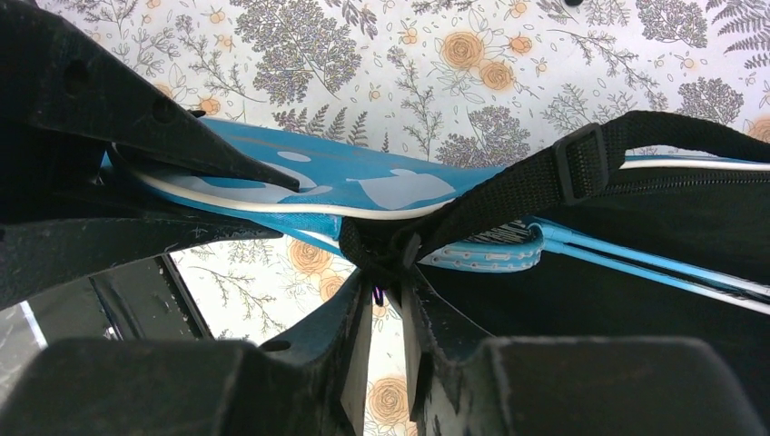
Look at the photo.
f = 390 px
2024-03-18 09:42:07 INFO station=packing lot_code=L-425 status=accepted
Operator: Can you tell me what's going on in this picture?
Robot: Dark gripper jaws are close to a blue and black zippered fabric item with a black strap, lying on a white surface printed with flowers and leaves.
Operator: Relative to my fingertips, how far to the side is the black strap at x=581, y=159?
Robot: Right by 5.9 centimetres
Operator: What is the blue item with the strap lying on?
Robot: A floral-patterned surface
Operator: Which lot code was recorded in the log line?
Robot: L-425
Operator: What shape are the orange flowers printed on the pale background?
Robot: Roughly round
